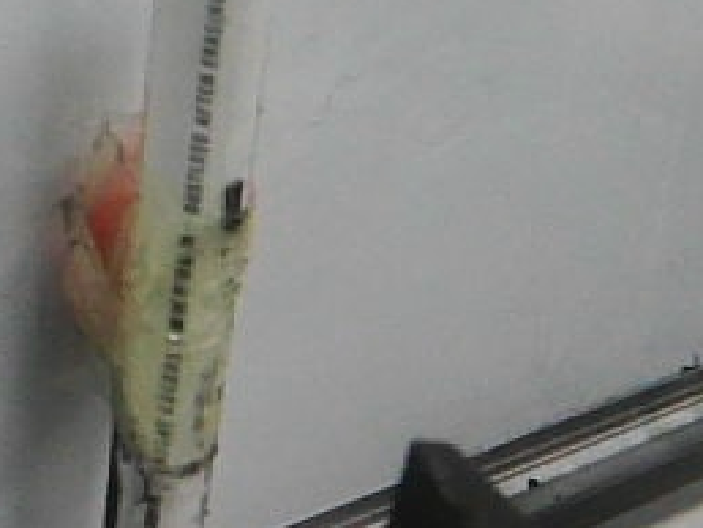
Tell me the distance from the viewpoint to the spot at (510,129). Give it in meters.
roughly 0.235 meters

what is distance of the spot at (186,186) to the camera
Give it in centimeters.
roughly 16.2 centimeters

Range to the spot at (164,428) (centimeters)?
roughly 18.0 centimeters

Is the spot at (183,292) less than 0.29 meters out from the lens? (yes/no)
yes

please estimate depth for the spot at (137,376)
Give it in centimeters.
roughly 17.7 centimeters

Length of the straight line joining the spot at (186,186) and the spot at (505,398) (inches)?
roughly 4.9 inches

